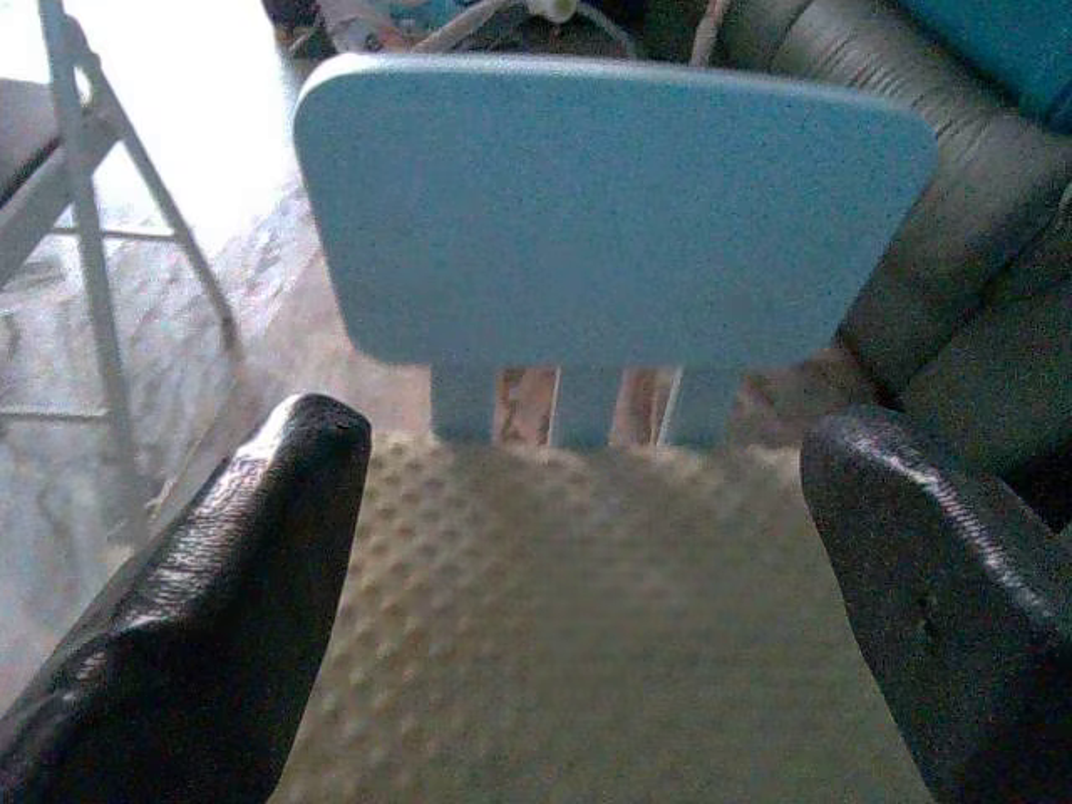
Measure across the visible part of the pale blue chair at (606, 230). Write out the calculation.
Actual span ≈ 35.2 cm
Opposite edges: (305, 185), (871, 271)
Span in pixels = sqrt((871 - 305)^2 + (271 - 185)^2) = 572 px
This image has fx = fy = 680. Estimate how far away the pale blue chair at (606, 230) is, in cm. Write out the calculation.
Depth = focal length * actual span / span in pixels = 680 * 35.2 / 572 = 41.8 cm
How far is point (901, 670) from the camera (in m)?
0.08
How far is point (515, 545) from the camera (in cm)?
42.2
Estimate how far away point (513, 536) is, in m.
0.43
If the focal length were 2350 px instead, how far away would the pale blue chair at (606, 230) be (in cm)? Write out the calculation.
Depth = focal length * actual span / span in pixels = 2350 * 35.2 / 572 = 144.6 cm
